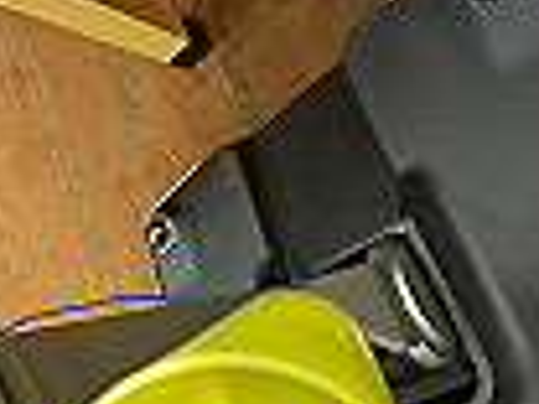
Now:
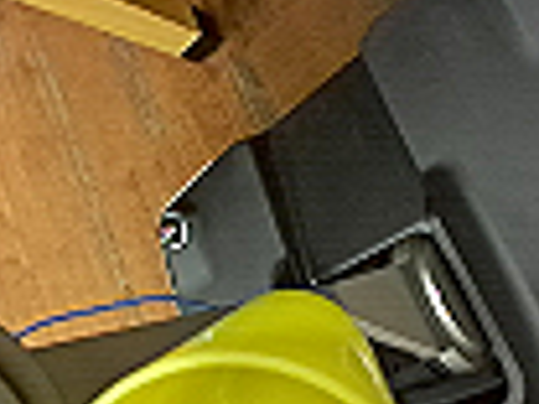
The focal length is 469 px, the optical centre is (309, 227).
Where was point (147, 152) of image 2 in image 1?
[137, 157]
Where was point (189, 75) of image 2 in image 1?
[178, 80]
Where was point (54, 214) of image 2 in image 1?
[44, 219]
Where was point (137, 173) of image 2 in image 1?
[126, 178]
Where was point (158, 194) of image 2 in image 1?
[146, 199]
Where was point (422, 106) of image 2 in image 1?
[398, 112]
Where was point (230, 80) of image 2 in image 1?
[219, 86]
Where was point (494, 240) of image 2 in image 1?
[466, 241]
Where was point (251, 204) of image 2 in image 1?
[235, 207]
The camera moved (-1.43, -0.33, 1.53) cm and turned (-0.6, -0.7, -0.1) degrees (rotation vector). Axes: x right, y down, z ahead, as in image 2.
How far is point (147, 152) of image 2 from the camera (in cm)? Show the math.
Match in image 1: (137, 157)
Lens distortion: small
Without the rotation = (137, 157) rotated by (0.6, 0.7, 0.1) degrees = (143, 152)
Disparity in x = 143 - 147 = -4 px, too small to triangulate
Depth ≈ 114.9 cm
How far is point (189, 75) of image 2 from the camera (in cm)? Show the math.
Match in image 1: (178, 80)
Lens distortion: small
Without the rotation = (178, 80) rotated by (0.6, 0.7, 0.1) degrees = (184, 75)
Disparity in x = 184 - 189 = -5 px, too small to triangulate
Depth ≈ 105.0 cm
